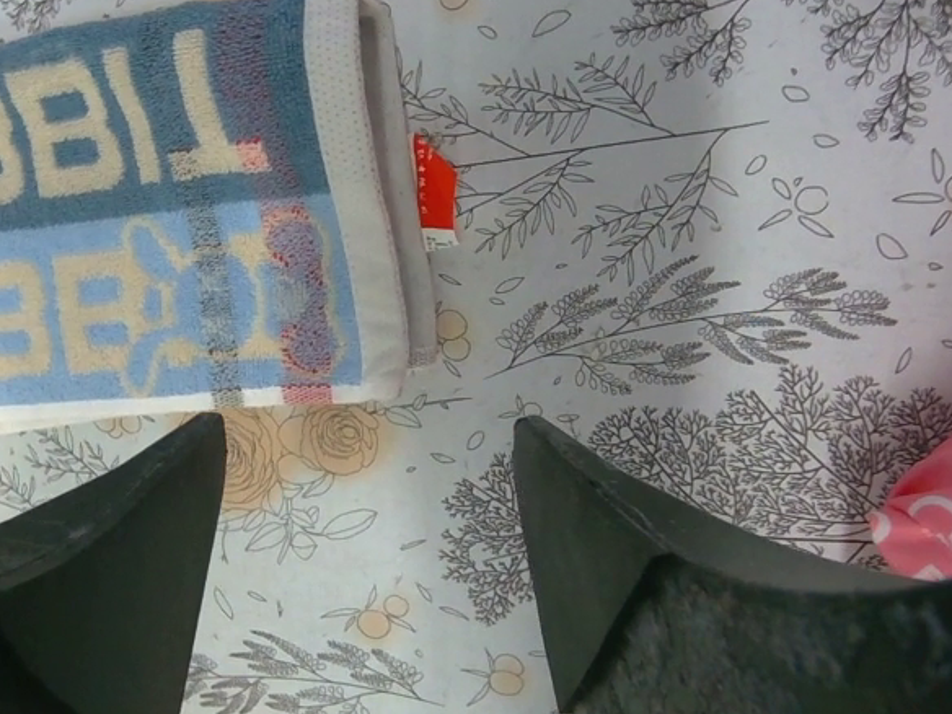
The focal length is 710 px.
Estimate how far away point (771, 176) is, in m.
0.195
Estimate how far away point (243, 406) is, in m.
0.234
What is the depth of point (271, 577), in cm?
24.9
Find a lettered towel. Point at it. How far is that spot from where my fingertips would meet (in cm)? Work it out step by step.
Where the fingertips would meet: at (367, 428), depth ≈ 14.9 cm
Lettered towel: at (69, 227), depth ≈ 23.9 cm
Forward = object depth − fingertip depth = 23.9 − 14.9 = 9.0 cm
Right of the fingertips ≈ -10.1 cm
Down from the fingertips ≈ -5.8 cm
Distance = √(forward² + right² + down²) = √(9.0² + (-10.1)² + (-5.8)²) = 14.7 cm
